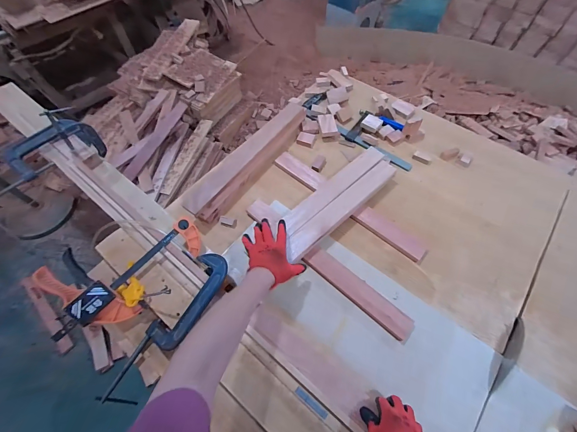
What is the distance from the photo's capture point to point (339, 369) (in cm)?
62.4

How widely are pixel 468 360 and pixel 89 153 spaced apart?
4.178 feet

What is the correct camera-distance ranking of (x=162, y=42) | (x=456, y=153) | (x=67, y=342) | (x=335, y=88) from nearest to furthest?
(x=456, y=153) → (x=335, y=88) → (x=67, y=342) → (x=162, y=42)

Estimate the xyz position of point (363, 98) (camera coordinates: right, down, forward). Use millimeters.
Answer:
(295, -464, 1084)

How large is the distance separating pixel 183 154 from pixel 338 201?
1.068 m

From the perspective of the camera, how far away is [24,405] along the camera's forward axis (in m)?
1.318

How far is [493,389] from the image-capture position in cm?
61.9

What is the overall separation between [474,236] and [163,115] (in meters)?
1.572

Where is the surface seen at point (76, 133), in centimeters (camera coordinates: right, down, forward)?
(-72.7, -28.3, 94.3)

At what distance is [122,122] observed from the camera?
1.558 m

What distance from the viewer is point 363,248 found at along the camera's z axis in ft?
2.602

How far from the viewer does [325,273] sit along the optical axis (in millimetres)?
741

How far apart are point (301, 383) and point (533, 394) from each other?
0.522 metres

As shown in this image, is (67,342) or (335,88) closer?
(335,88)

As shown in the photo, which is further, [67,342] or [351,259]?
[67,342]

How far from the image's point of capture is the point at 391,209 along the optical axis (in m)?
0.847

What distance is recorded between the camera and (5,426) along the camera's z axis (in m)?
1.287

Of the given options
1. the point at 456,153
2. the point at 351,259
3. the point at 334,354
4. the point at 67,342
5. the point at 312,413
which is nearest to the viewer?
the point at 312,413

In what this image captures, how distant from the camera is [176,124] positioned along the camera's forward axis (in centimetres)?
154.8

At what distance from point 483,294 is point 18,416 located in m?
2.025

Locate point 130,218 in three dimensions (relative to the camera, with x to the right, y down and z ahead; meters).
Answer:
(-0.451, 0.007, 0.786)

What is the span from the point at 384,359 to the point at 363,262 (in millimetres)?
240

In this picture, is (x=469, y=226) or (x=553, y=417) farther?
(x=469, y=226)
